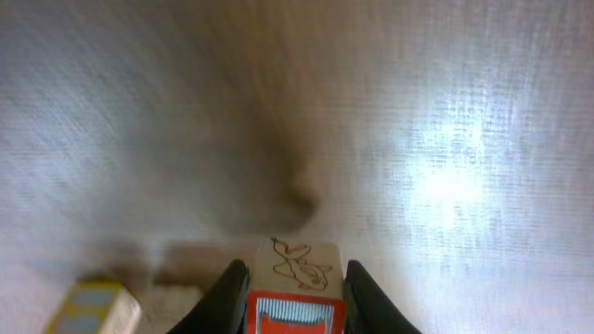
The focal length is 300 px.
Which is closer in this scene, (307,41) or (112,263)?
(307,41)

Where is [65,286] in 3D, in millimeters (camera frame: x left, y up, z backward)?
(135, -71, -176)

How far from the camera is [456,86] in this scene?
0.085m

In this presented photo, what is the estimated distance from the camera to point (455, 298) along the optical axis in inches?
6.57

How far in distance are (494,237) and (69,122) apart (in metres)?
0.171

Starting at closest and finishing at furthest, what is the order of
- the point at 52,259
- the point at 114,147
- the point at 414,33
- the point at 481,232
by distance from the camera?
the point at 414,33, the point at 114,147, the point at 481,232, the point at 52,259

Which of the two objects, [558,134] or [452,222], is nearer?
[558,134]

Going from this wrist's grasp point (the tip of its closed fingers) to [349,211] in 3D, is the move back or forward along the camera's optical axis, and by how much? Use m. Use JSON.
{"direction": "forward", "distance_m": 0.028}

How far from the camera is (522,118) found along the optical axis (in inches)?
3.60

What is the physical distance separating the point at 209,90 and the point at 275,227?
0.067 m

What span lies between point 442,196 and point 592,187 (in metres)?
0.053

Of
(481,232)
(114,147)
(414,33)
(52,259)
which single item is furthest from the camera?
(52,259)

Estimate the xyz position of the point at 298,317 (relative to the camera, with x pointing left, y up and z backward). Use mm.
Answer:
(-1, -42, -82)

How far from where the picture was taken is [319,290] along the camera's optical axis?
8.3cm

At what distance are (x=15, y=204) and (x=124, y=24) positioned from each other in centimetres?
10.6

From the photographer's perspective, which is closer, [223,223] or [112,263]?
[223,223]

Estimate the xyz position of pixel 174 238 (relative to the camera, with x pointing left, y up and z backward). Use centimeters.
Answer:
(5.6, -3.4, -14.0)

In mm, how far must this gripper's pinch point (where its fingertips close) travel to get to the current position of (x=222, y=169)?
45

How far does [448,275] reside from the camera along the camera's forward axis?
0.151 metres

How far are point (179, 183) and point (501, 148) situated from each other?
0.376 feet

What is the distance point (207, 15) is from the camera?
0.076m

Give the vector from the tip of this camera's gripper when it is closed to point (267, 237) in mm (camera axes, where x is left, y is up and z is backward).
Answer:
(12, 3, -41)

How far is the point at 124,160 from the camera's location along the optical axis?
0.359 ft

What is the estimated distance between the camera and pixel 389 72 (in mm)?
84

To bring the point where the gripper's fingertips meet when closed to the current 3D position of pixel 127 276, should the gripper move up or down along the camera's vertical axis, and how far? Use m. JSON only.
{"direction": "down", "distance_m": 0.027}

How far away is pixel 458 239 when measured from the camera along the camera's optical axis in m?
0.132

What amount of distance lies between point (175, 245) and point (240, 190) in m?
0.053
